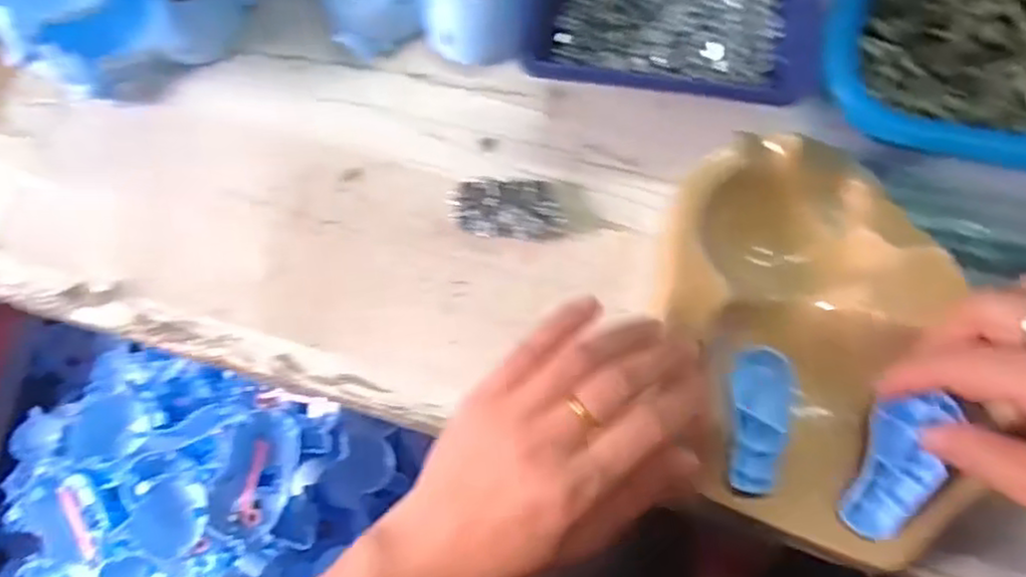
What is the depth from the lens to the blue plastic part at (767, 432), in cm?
32.5
